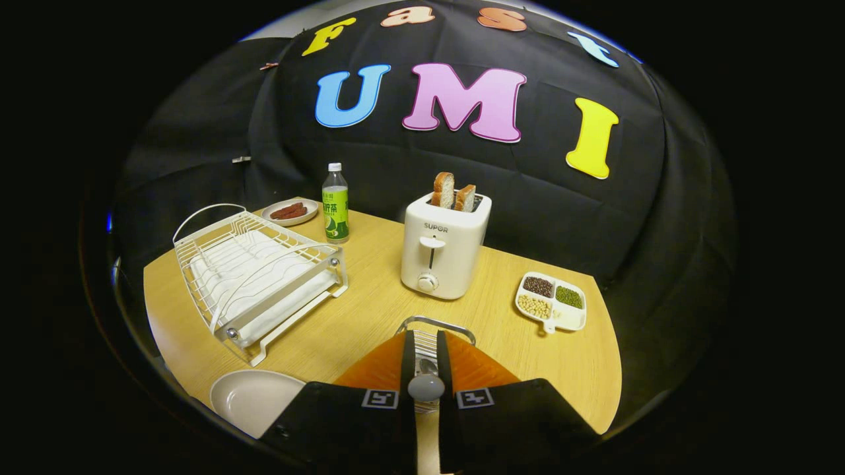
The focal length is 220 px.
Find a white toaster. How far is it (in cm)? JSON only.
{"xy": [444, 231], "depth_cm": 30.6}
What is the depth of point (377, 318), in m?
0.31
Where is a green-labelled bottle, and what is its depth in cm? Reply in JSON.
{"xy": [335, 189], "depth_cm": 42.8}
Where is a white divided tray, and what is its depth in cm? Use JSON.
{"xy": [568, 318], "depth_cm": 31.6}
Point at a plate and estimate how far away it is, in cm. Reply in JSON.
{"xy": [309, 203], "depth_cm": 66.5}
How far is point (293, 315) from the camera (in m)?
0.27
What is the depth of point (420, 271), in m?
0.35
